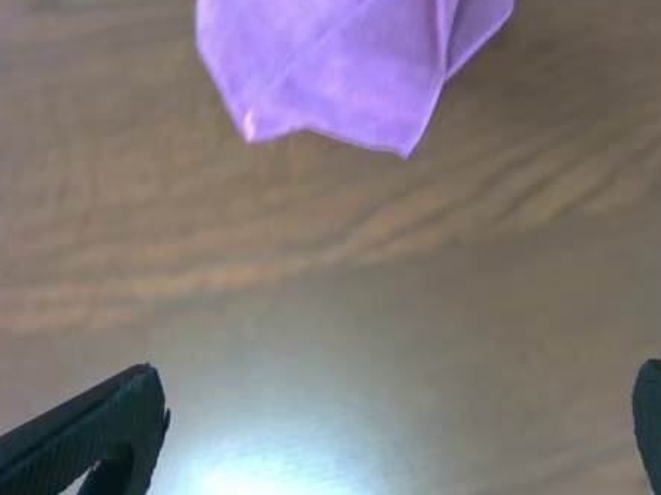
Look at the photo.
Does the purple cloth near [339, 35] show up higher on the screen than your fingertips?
yep
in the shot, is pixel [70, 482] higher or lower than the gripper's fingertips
lower
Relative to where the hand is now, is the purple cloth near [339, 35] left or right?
left
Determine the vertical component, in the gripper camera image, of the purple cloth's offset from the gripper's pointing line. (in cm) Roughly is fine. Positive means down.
-5
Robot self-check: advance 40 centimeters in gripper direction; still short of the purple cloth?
nope
